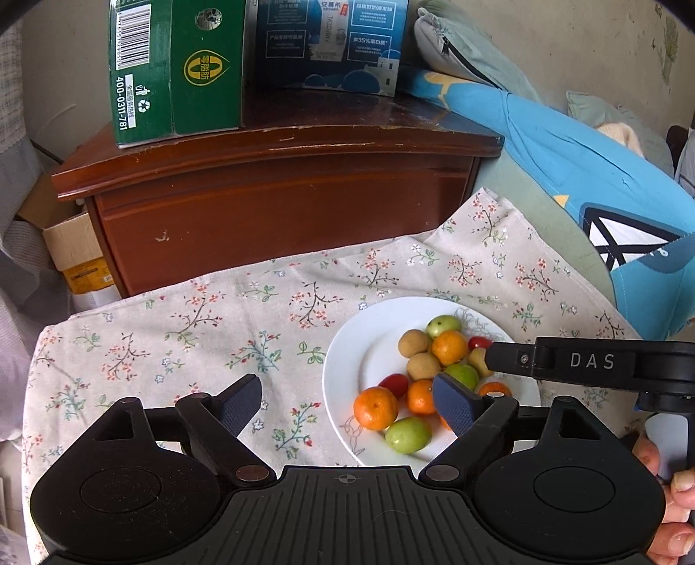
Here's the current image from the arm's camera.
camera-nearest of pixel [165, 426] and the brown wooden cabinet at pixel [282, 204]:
Pixel [165, 426]
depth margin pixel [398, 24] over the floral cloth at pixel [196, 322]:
5 cm
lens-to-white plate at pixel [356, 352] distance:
29 cm
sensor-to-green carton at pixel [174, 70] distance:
18 cm
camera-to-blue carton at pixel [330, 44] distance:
39 cm
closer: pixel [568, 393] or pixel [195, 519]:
Pixel [195, 519]
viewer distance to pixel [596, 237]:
26 cm
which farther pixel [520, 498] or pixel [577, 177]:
Pixel [577, 177]
